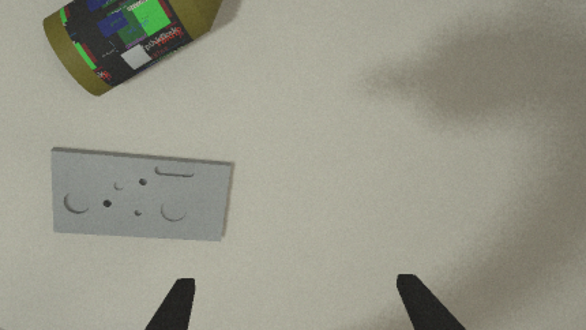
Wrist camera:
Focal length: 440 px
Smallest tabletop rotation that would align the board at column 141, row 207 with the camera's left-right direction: 10 degrees
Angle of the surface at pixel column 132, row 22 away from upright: 89 degrees
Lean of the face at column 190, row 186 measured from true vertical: 90 degrees
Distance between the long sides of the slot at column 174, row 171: 0.01 metres
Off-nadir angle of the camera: 25 degrees
